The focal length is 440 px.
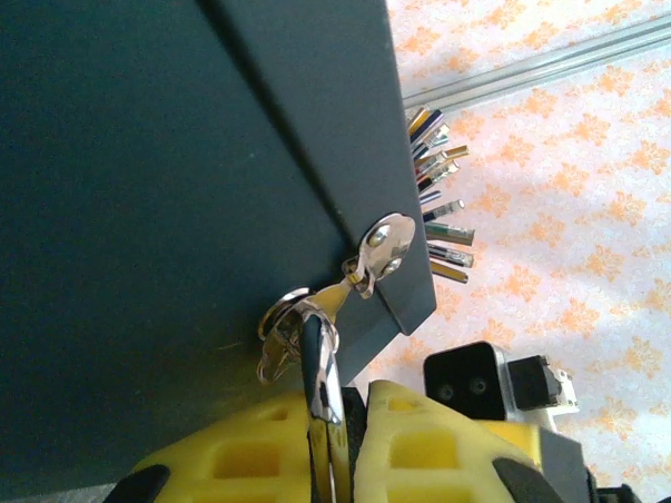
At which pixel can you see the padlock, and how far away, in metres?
[283,338], 0.083 metres

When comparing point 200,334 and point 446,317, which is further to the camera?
point 446,317

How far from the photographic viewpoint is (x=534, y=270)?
0.68 meters

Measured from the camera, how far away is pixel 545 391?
20.1 cm

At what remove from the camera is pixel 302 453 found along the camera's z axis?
6.7cm

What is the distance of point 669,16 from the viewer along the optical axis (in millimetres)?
687

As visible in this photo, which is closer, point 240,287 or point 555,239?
point 240,287

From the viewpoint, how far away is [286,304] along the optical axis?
8.6cm

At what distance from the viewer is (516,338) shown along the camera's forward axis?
25.97 inches

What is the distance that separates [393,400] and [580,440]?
667 mm

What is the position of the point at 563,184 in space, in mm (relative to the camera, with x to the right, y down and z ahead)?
(367, -108, 697)

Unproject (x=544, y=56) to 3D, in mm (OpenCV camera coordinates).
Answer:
(347, -324, 715)

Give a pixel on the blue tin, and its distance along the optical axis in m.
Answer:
(154, 204), 0.055 m

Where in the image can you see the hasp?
(385, 246)

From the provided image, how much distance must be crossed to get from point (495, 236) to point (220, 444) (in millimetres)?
691

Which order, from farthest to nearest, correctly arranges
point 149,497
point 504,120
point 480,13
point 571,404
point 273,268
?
point 504,120
point 480,13
point 571,404
point 273,268
point 149,497

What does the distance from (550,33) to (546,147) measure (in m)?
0.17

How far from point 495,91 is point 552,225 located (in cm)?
24.8

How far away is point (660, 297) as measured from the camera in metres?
0.63

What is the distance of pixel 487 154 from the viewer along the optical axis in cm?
73.5
